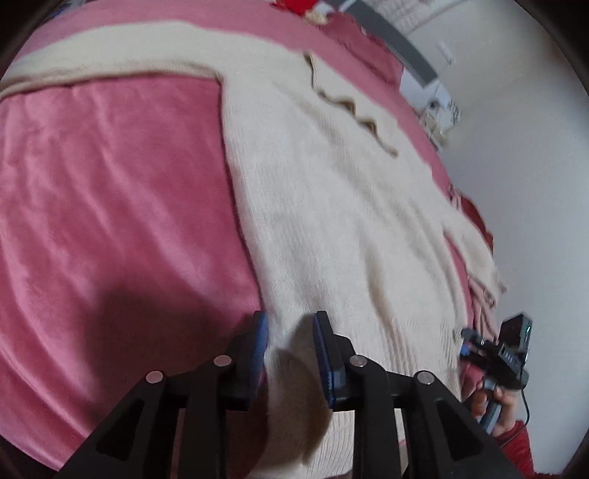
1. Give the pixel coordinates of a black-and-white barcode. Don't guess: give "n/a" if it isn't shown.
n/a
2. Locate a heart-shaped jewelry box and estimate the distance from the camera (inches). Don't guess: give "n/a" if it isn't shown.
n/a
